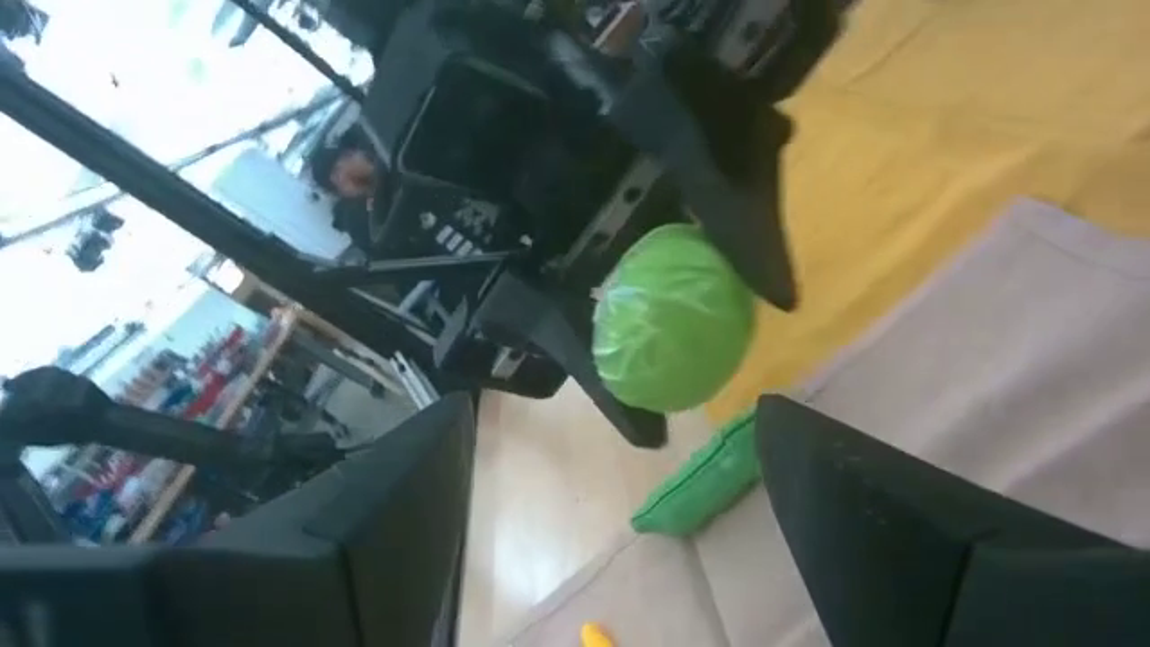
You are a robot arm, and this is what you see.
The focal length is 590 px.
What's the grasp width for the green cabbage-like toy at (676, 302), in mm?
~43 millimeters

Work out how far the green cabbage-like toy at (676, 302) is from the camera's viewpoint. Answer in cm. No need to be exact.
~14 centimeters

